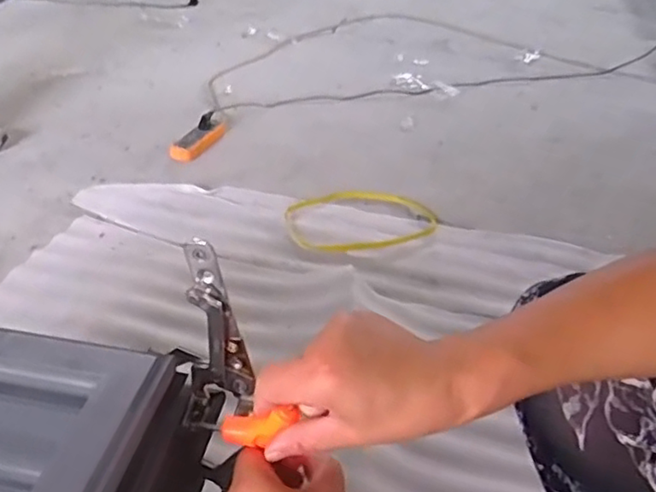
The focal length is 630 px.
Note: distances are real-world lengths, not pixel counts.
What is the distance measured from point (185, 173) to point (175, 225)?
328 millimetres

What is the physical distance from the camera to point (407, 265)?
1.226 m

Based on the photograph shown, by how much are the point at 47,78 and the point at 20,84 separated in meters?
0.086

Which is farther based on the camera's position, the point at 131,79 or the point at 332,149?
the point at 131,79

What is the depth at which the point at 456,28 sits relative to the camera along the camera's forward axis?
8.173 feet

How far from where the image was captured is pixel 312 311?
42.60 inches

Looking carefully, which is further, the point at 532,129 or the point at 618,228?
the point at 532,129

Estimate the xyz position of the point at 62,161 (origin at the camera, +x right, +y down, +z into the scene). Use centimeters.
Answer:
(-69.0, -22.1, 159.4)

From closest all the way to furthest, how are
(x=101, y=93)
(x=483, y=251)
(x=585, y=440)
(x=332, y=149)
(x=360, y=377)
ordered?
(x=360, y=377), (x=585, y=440), (x=483, y=251), (x=332, y=149), (x=101, y=93)

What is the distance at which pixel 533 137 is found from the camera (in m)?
1.688

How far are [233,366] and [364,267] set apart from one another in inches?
31.53

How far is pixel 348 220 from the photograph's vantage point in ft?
4.403

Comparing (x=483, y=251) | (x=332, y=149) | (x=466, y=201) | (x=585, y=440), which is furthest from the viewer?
(x=332, y=149)

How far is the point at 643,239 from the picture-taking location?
53.46 inches

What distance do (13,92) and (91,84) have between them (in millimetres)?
254

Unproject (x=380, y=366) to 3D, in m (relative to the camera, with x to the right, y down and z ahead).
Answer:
(0.030, 0.070, 0.366)

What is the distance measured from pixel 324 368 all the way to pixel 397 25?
8.046 feet

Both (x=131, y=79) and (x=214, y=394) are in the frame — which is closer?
(x=214, y=394)

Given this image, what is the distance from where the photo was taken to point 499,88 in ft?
6.621

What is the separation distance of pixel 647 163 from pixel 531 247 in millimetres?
550

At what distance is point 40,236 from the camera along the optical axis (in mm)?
1292

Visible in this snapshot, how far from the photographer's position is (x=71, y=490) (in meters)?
0.342

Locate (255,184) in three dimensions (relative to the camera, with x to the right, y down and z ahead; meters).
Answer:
(-0.194, -0.166, 1.672)
